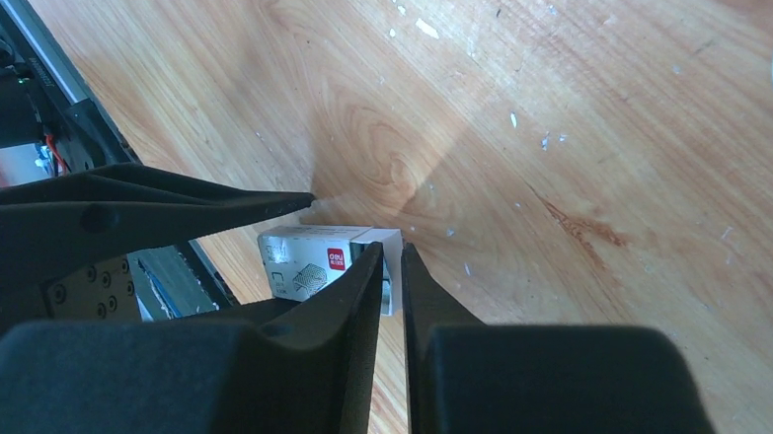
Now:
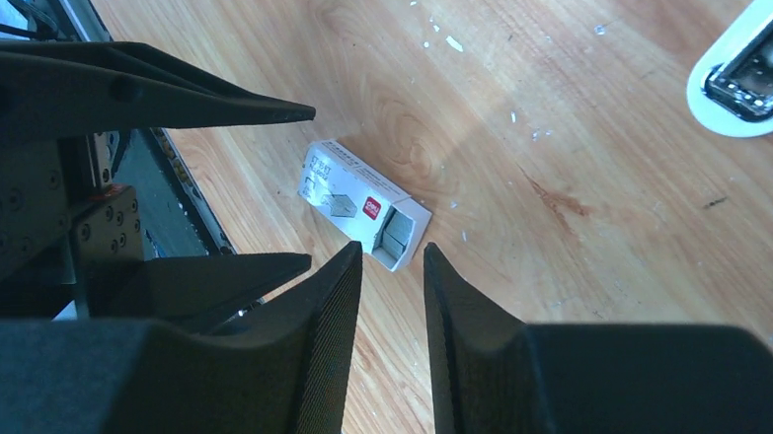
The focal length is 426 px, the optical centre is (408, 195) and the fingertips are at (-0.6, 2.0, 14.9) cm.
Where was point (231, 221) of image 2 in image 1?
[216, 252]
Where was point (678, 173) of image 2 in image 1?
[759, 187]
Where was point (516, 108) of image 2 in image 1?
[516, 107]
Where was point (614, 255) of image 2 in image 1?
[667, 297]
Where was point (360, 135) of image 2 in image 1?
[331, 152]
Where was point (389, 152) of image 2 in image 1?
[366, 171]
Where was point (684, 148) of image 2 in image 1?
[767, 152]
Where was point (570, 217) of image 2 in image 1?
[601, 248]
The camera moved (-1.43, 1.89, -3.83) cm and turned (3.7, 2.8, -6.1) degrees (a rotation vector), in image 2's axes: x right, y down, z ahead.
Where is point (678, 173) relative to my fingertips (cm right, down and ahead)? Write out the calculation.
Match in image 1: (759, 187)
Lens distortion: small
Without the rotation = (759, 187) rotated by (-3.7, -2.8, 6.1) degrees = (724, 249)
Shift in y = 249 - 173 = 76 px
Pixels from centre = 249 - 195 = 54 px
Depth = (focal length * move down - pixels from centre * move ahead) / shift = (426 * 1.89 - 54 * (-3.83)) / 76 = (805.14 - (-206.82)) / 76 = 1011.96 / 76 = 13.3 cm
Right of the camera = (x - centre x) * depth / focal length = (678 - 408) * 13.3 / 426 = 8.4 cm
Down from the camera = (y - centre y) * depth / focal length = (173 - 195) * 13.3 / 426 = -0.7 cm
Offset = (right, down, depth) - fingertips = (8.4, -0.7, 13.3) - (-0.6, 2.0, 14.9) = (9.0, -2.7, -1.6) cm
Is that point where the fingertips would close? no
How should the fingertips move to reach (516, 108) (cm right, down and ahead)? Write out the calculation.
Match in image 1: (516, 107)
Lens distortion: small
Without the rotation = (516, 107) rotated by (-3.7, -2.8, 6.1) degrees = (500, 147)
Shift in y = 147 - 108 = 39 px
Pixels from centre = 147 - 195 = -48 px
Depth = (focal length * move down - pixels from centre * move ahead) / shift = (426 * 1.89 - (-48) * (-3.83)) / 39 = (805.14 - 183.84) / 39 = 621.3 / 39 = 15.9 cm
Right of the camera = (x - centre x) * depth / focal length = (516 - 408) * 15.9 / 426 = 4.0 cm
Down from the camera = (y - centre y) * depth / focal length = (108 - 195) * 15.9 / 426 = -3.2 cm
Offset = (right, down, depth) - fingertips = (4.0, -3.2, 15.9) - (-0.6, 2.0, 14.9) = (4.6, -5.2, 1.0) cm
Is that point where the fingertips would close? no
